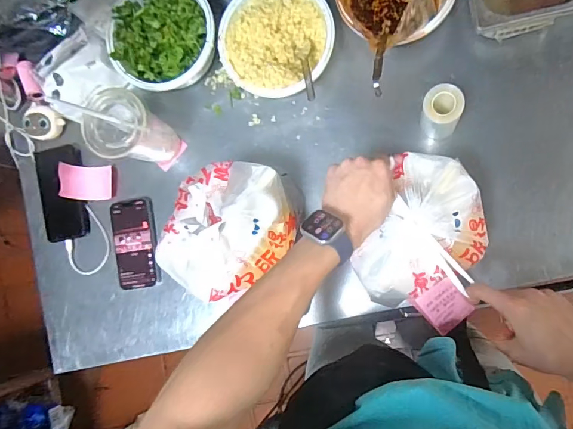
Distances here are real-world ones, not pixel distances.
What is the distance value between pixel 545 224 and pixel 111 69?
2.311 feet

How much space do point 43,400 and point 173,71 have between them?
1226 mm

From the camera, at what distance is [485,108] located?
602mm

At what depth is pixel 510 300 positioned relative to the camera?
1.384ft

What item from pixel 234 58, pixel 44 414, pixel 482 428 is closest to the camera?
pixel 482 428

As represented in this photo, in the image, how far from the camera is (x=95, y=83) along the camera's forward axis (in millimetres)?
734

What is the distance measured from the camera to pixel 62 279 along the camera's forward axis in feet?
2.483

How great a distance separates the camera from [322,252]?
0.434 meters

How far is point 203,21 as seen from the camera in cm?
68.7

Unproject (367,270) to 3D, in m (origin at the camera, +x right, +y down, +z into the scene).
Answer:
(0.104, 0.071, 0.516)

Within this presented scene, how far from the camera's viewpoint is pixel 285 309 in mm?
392

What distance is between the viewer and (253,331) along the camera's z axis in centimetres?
37.5

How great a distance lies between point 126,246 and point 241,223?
10.48 inches

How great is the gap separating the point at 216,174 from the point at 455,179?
31.9 cm

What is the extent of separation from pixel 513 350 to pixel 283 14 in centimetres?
56.7

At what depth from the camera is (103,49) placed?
2.395 ft

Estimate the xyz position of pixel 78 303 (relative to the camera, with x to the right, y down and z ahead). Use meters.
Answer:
(-0.345, 0.154, 0.752)

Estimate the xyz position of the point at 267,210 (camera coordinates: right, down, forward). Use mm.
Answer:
(-22, -5, 570)

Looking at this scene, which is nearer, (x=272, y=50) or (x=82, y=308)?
(x=272, y=50)

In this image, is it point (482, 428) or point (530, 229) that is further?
point (530, 229)

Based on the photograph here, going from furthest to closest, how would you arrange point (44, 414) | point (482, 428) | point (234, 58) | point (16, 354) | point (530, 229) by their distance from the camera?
point (16, 354)
point (44, 414)
point (234, 58)
point (530, 229)
point (482, 428)

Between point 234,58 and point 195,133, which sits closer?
point 234,58

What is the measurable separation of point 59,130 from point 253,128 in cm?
33.7
